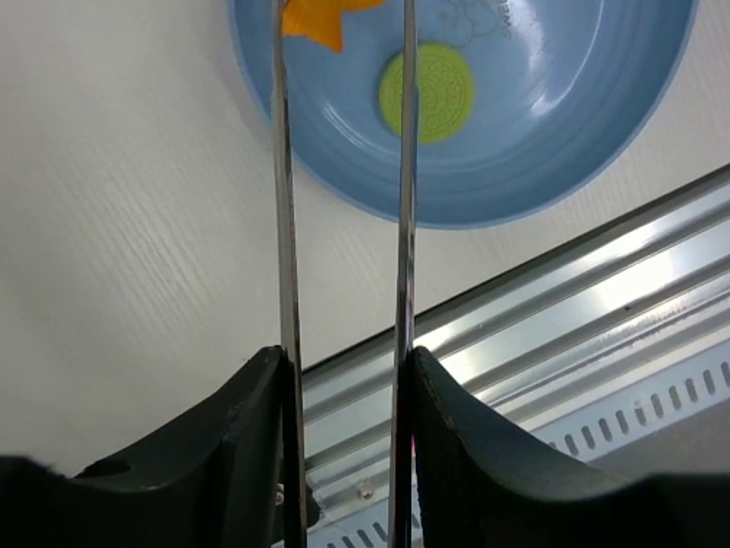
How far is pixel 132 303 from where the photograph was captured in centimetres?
29.8

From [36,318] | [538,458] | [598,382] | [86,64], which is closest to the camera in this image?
[538,458]

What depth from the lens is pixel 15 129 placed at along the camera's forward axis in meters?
0.265

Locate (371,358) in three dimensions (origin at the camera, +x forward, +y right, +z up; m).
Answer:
(0.320, 0.003, -0.048)

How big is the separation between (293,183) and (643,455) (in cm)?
27.3

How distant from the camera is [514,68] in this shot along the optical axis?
0.271 m

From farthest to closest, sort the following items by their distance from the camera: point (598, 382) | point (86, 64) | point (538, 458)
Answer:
point (598, 382) → point (86, 64) → point (538, 458)

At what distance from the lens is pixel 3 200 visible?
0.275 m

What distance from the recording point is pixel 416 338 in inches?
12.48

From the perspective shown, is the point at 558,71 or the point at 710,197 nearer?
the point at 558,71

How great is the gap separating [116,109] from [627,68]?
24.1 centimetres

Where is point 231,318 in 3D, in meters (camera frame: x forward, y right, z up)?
(0.305, -0.073, -0.024)

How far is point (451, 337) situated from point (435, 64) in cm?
14.4

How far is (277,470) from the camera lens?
12.5 cm

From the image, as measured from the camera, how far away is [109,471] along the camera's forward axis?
0.225 feet

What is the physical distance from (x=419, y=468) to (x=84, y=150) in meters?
0.233

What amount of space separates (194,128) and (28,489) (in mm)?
258

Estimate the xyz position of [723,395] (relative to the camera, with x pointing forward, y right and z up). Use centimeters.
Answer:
(34.3, 21.4, -7.2)

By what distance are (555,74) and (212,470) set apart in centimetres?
25.8

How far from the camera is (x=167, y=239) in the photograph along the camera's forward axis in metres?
0.288

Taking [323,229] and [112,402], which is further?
[112,402]

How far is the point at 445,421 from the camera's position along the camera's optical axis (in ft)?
0.313

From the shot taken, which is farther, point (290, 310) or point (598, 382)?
point (598, 382)
